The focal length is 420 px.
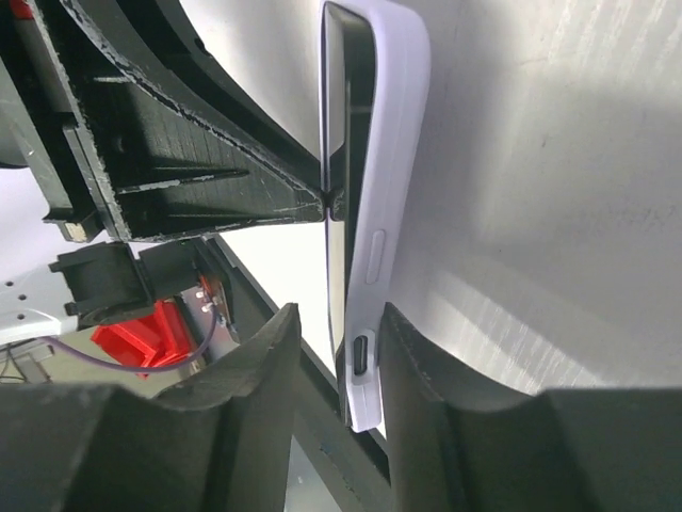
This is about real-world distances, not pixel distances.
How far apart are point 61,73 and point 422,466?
0.148 m

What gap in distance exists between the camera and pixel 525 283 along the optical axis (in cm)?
11.7

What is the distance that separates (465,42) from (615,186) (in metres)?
0.052

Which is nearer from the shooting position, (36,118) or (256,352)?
(256,352)

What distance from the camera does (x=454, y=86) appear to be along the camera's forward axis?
0.376ft

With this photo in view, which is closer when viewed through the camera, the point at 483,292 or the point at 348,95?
the point at 348,95

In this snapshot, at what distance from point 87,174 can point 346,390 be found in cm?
12.1

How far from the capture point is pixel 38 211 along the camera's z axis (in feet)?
2.183

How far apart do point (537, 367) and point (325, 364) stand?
17.6 centimetres

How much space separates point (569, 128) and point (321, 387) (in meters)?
0.249

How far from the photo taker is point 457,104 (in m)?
0.115

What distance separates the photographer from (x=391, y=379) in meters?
0.113

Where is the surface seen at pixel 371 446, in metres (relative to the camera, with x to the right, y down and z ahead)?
(0.019, 0.118, 0.265)

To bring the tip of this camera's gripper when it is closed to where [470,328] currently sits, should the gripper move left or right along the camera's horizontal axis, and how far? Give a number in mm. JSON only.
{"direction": "right", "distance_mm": 46}

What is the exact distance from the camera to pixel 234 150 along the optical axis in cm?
15.3

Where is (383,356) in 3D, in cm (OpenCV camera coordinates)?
(1.3, 3.1, 13.4)

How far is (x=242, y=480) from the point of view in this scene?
0.222 ft

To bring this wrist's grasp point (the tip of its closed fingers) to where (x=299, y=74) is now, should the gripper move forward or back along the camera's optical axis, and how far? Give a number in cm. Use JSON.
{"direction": "forward", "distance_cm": 3.2}

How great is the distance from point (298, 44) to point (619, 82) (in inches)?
5.13

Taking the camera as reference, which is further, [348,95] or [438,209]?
[438,209]

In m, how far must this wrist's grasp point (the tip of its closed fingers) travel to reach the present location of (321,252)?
0.079

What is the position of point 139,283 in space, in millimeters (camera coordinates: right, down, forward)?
(-220, 23, 449)

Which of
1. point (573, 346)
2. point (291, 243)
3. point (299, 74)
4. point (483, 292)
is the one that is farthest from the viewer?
point (291, 243)

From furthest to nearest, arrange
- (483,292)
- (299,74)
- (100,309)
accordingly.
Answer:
(100,309)
(299,74)
(483,292)

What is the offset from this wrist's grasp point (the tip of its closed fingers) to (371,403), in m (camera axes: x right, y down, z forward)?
(0.012, 0.035, 0.006)

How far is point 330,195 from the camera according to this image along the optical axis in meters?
0.154

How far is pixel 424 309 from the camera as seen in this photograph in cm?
16.3
